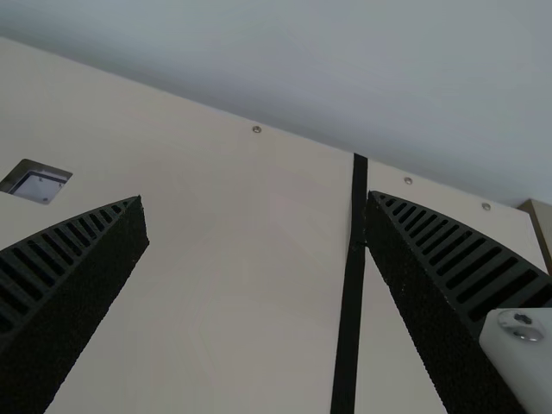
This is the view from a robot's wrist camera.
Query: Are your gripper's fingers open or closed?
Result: Open
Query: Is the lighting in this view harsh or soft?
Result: Soft and rather dim
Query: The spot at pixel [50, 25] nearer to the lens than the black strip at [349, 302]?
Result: Nope.
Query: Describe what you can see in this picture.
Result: Two black ribbed gripper fingers reach over a pale, mostly bare surface with a black strip running along it, a small cutout at the left and a plain greyish wall behind.
